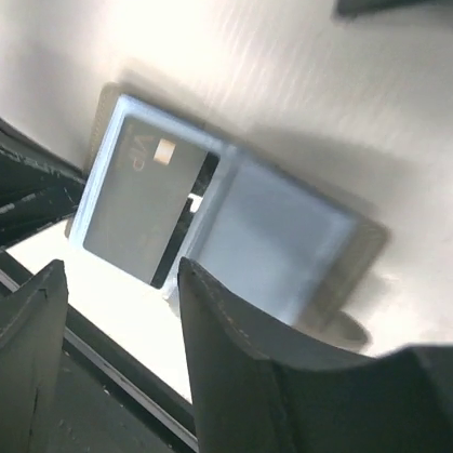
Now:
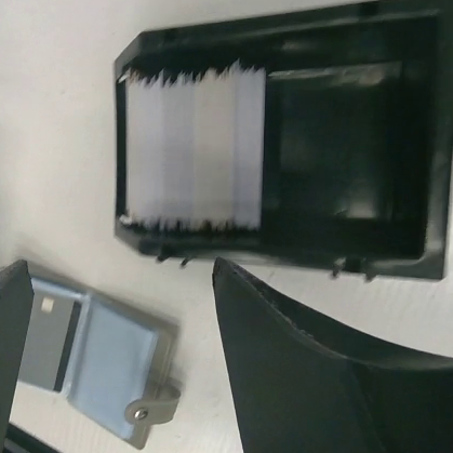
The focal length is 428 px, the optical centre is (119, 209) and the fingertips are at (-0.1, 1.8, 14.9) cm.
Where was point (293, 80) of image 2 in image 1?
out of view
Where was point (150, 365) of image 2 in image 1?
[326, 274]
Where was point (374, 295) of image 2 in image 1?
out of view
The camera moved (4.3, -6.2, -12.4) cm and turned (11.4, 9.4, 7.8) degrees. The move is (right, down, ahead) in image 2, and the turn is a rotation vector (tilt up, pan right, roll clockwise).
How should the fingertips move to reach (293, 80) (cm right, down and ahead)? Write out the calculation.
Match in image 1: out of view, so can't triangulate
Estimated depth ~ 23.2 cm
Right of the camera = (x - centre x) * depth / focal length = (293 - 119) * 23.2 / 428 = 9.4 cm
Down from the camera = (y - centre y) * depth / focal length = (80 - 209) * 23.2 / 428 = -7.0 cm
Offset = (right, down, depth) - fingertips = (9.4, -7.0, 23.2) - (-0.1, 1.8, 14.9) = (9.5, -8.8, 8.3) cm
Would the fingertips close on that exact spot? no
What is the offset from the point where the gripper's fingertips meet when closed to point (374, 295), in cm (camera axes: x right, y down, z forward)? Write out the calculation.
Match in image 1: out of view, so can't triangulate
Estimated depth ~ 25.4 cm
Right of the camera ~ 15.5 cm
Down from the camera ~ 5.2 cm
Offset = (right, down, depth) - fingertips = (15.5, 5.2, 25.4) - (-0.1, 1.8, 14.9) = (15.6, 3.4, 10.5) cm
Would the fingertips close on that exact spot? no
